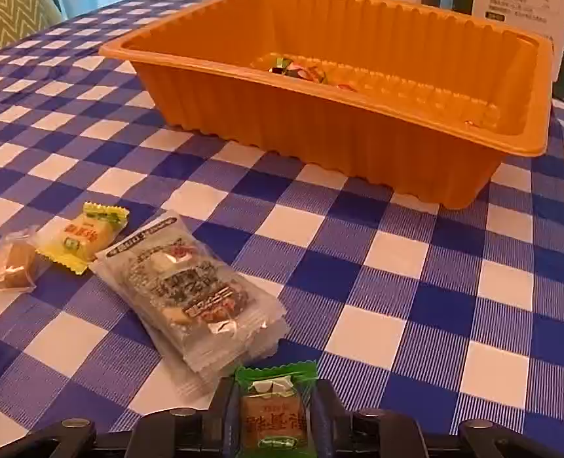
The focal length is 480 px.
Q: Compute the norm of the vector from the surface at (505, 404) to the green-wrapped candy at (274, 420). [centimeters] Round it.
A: Approximately 10 centimeters.
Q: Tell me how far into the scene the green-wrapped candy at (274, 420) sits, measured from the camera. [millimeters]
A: Approximately 126 millimeters.
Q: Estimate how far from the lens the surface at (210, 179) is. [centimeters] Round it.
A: Approximately 29 centimeters.
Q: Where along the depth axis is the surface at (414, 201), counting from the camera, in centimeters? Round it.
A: Approximately 27 centimeters.
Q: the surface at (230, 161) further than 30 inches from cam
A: No.
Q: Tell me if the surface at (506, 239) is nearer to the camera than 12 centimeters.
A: No.
